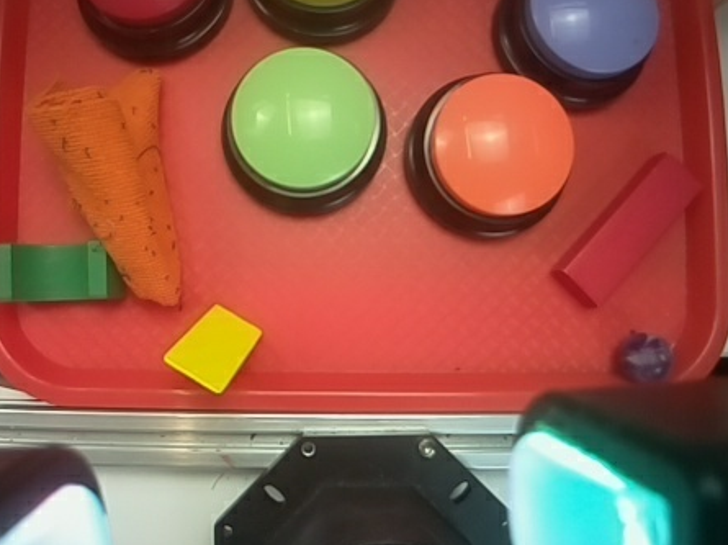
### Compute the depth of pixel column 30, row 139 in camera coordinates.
277mm.

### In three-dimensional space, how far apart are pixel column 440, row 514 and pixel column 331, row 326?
108mm.

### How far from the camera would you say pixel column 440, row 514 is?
258mm.

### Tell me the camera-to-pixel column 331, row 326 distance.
289mm.

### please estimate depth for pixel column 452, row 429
286mm.

